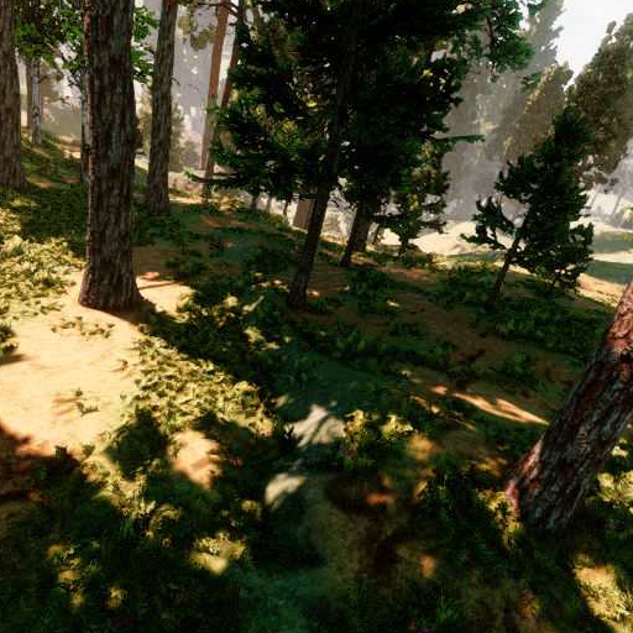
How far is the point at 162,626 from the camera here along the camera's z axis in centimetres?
399

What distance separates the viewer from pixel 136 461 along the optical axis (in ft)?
18.7

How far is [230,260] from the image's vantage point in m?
15.3

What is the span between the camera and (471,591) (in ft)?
14.3

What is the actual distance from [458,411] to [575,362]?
222 inches

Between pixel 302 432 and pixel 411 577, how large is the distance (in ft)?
9.31

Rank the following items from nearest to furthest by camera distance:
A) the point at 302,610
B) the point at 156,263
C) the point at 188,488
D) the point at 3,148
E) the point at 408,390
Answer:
1. the point at 302,610
2. the point at 188,488
3. the point at 408,390
4. the point at 156,263
5. the point at 3,148

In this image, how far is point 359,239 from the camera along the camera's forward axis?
24.4 m

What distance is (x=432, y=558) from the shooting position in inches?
184

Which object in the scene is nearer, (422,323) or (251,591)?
(251,591)

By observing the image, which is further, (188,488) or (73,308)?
(73,308)

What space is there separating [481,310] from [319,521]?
403 inches

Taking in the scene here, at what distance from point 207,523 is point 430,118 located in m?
8.54

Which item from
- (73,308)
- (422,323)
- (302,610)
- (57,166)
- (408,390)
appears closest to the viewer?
(302,610)

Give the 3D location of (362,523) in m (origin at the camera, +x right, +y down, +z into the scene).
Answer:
(0.57, 2.56, 4.93)

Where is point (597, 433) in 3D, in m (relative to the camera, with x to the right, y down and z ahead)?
(3.11, 1.29, 4.39)

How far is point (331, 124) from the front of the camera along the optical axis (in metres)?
9.42

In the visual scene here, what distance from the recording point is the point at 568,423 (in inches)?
182

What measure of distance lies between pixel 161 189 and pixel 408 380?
1791cm

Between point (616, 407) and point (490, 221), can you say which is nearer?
point (616, 407)

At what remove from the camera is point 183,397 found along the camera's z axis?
726cm

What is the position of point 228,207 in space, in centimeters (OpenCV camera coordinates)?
(-565, -700, 2518)

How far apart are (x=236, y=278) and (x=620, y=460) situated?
11.1 meters
